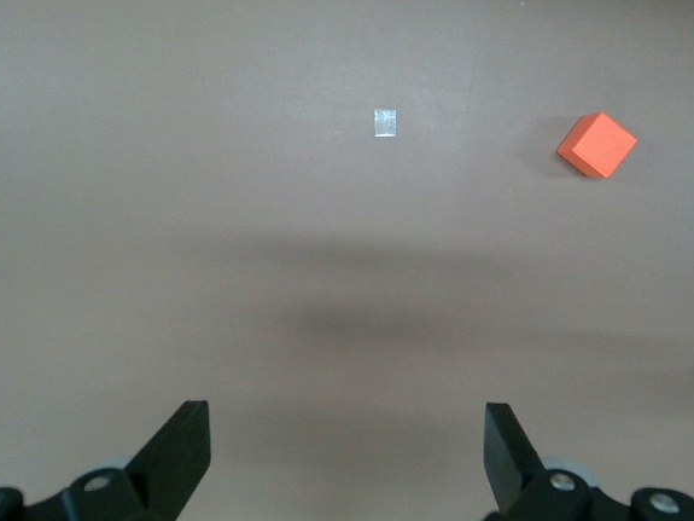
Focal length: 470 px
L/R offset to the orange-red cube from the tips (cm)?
right: 23.8 centimeters

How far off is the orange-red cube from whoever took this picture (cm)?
about 48.2 centimeters

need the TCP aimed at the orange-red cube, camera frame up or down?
up

